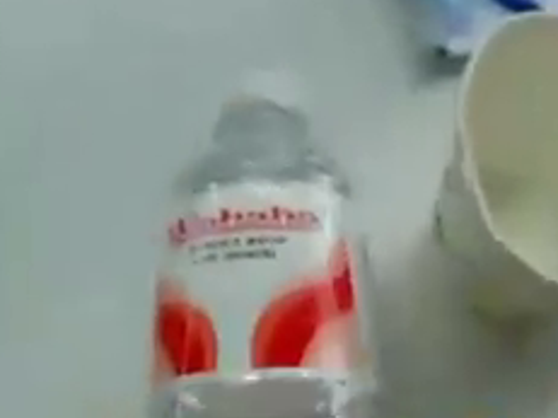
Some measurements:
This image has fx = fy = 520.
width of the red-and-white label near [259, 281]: 4.3cm
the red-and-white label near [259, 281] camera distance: 10.2cm
